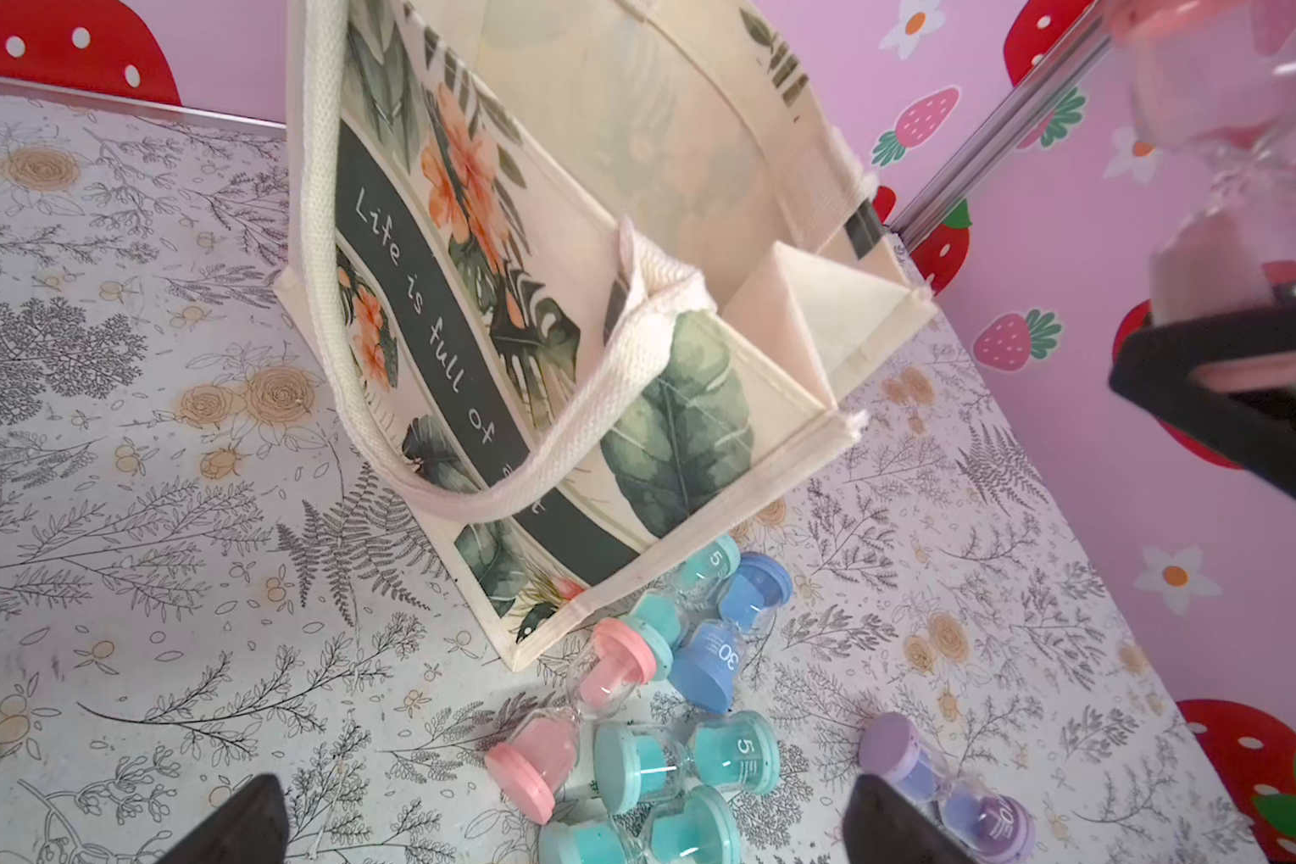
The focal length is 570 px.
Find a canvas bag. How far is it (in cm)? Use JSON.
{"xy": [641, 321], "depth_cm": 14.9}
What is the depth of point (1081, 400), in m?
0.620
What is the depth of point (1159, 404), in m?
0.130
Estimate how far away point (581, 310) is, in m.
0.174
